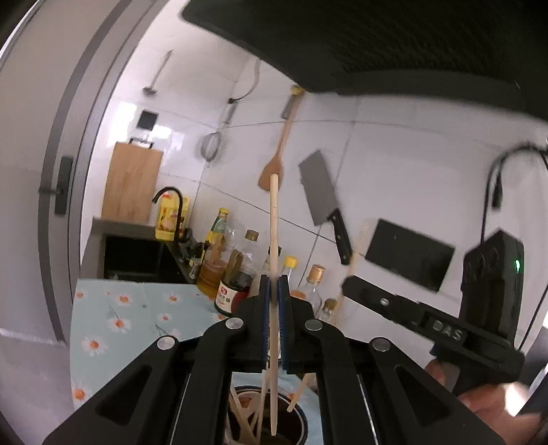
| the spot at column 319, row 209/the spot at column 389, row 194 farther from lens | The spot at column 319, row 209 |
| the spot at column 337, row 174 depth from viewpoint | 49.8 cm |
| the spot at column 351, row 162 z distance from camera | 47.2 cm |
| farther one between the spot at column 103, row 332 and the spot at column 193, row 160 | The spot at column 193, row 160 |
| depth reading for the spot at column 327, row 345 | 6.7 cm |
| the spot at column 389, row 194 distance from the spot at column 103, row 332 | 67.5 cm |
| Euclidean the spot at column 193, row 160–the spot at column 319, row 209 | 78.8 cm |
